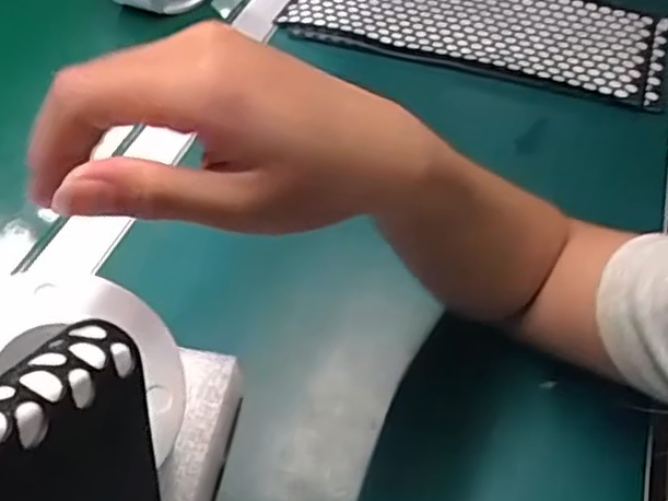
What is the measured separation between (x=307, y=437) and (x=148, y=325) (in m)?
0.146

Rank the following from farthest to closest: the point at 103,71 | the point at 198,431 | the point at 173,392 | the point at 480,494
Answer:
the point at 480,494, the point at 198,431, the point at 173,392, the point at 103,71

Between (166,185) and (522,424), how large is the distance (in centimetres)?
28.9

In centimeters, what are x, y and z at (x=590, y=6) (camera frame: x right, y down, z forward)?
(23.8, -22.6, 67.5)

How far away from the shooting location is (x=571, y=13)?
668 millimetres

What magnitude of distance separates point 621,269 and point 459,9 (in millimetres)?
406

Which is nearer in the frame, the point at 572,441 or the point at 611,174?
the point at 572,441

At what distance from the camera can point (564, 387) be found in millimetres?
423

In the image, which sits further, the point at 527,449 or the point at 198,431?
the point at 527,449

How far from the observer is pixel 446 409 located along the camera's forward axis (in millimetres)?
430

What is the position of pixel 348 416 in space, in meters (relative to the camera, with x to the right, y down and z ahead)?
(0.008, 0.093, 0.415)

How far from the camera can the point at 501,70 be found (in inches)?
24.50

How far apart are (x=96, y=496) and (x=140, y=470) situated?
0.013 meters

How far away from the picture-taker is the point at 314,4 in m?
0.683

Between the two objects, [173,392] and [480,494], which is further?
[480,494]

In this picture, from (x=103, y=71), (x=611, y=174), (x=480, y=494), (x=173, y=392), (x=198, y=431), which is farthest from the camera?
(x=611, y=174)

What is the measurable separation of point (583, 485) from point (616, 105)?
0.327m

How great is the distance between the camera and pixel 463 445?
0.418 metres

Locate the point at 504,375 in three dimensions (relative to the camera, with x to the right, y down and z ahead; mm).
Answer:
(100, 74, 433)

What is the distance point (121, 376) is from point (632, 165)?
518 mm

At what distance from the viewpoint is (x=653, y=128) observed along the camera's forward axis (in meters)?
0.597

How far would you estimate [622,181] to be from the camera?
0.616 meters

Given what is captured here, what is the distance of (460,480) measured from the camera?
40.6 centimetres
